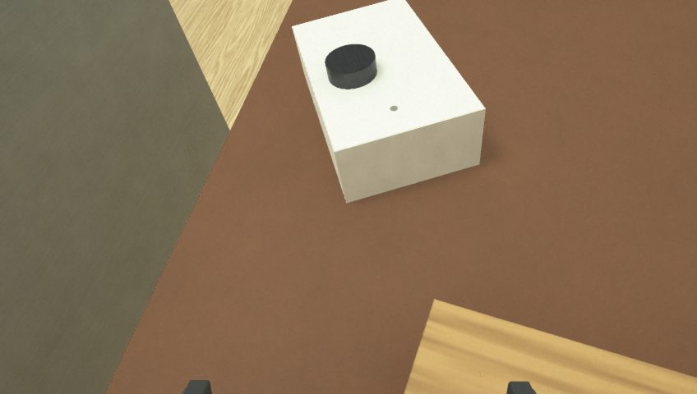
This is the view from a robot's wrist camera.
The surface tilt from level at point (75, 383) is 90 degrees.
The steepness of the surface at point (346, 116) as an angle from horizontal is 0 degrees.
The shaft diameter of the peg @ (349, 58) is 3 cm.
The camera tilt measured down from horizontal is 50 degrees.
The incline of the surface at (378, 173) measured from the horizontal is 90 degrees.
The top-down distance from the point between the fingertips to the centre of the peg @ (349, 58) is 22 cm.
